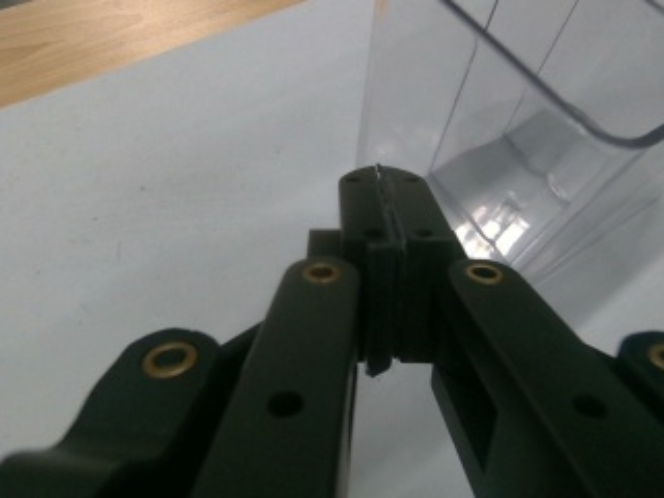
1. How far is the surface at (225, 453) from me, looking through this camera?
~4.9cm
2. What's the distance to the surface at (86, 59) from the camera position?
~23.4cm
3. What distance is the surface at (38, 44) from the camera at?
~23.8cm
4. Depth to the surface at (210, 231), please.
~16.7cm
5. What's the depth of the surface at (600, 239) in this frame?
~17.1cm
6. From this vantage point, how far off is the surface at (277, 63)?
~21.1cm
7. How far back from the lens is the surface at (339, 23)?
~22.6cm
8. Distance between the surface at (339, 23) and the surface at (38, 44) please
~15.7cm
